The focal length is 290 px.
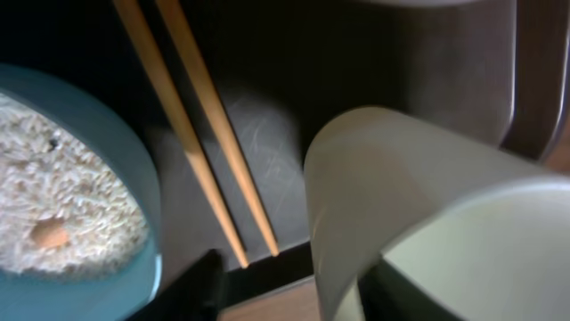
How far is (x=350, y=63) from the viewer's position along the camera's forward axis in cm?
12.4

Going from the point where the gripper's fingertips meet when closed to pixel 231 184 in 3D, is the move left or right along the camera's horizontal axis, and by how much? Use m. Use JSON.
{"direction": "left", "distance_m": 0.027}

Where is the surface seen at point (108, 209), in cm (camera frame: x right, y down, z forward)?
(-7.5, 2.0, 12.1)

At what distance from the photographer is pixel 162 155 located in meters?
0.132

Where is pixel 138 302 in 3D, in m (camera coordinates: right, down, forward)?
(-0.059, 0.056, 0.113)

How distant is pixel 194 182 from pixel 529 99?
0.167 m

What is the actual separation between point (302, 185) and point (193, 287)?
0.089 metres

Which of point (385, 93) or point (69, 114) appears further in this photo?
point (385, 93)

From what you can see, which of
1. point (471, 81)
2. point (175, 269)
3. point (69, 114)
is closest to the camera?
point (69, 114)

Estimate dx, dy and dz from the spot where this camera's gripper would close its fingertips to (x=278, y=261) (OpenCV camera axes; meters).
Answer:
(-0.004, 0.025, 0.073)

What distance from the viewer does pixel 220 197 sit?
144 mm

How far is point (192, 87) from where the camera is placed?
11.8 cm

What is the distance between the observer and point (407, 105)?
136 mm

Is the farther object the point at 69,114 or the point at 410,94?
the point at 410,94

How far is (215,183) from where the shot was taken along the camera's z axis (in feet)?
0.465

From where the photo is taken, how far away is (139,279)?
120 mm

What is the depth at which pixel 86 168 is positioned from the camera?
0.112 m

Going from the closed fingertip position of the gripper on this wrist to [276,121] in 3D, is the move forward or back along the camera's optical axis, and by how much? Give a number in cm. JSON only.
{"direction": "forward", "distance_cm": 3.7}

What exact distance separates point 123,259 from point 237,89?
9.2 centimetres

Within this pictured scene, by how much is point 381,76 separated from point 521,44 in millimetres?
65

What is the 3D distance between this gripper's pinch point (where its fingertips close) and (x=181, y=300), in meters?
0.041

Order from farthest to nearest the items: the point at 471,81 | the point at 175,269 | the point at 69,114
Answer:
the point at 175,269, the point at 471,81, the point at 69,114

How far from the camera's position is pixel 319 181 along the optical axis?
0.107 metres

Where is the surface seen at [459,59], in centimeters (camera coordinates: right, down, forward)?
(7.8, -4.6, 13.0)

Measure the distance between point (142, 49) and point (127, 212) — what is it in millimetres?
66

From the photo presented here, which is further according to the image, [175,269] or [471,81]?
[175,269]
